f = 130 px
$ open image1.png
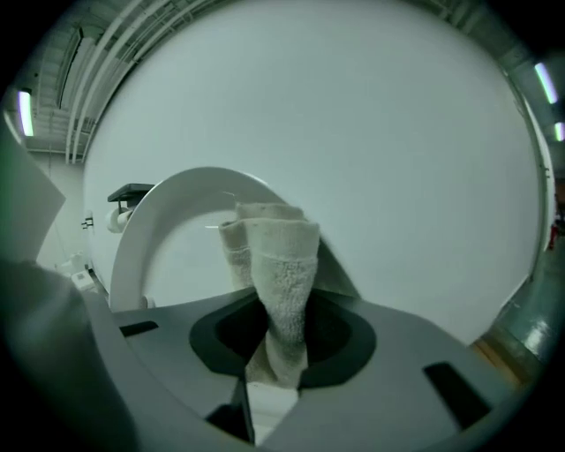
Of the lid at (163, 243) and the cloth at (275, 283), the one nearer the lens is the cloth.
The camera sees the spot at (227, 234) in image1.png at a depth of ten centimetres.
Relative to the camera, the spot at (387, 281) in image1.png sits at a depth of seventeen centimetres.
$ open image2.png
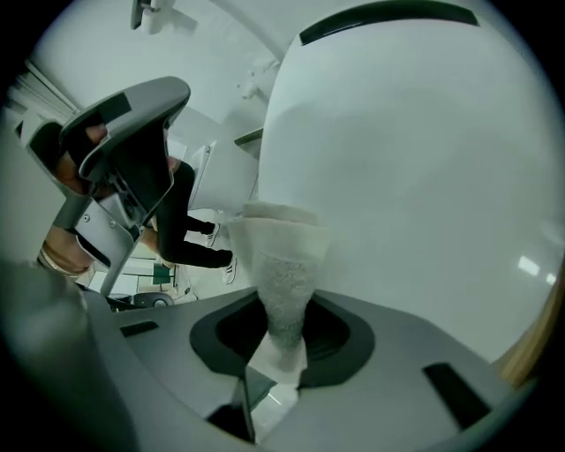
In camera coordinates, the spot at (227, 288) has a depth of one hundred centimetres.
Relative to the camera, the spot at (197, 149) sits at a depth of seventy-nine centimetres.
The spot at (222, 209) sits eighty-nine centimetres from the camera.
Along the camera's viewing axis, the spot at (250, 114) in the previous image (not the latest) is twenty-two centimetres out.
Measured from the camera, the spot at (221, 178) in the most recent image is seventy-six centimetres away.
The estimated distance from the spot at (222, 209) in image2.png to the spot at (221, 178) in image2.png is twenty-three centimetres.
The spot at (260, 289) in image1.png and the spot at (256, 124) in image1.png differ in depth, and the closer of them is the spot at (260, 289) in image1.png.
